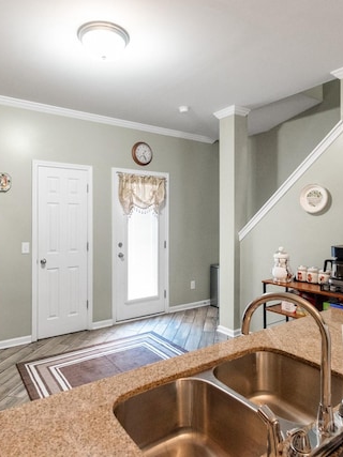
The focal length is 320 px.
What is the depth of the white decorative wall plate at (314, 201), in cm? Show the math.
Endpoints: (299, 200), (329, 200)
Actual size ≈ 28.9 cm
Size in pixels = 329 - 299 = 30 px
Distance from the camera = focal length * actual size / size in pixels = 320 * 28.9 / 30 = 308.3 cm
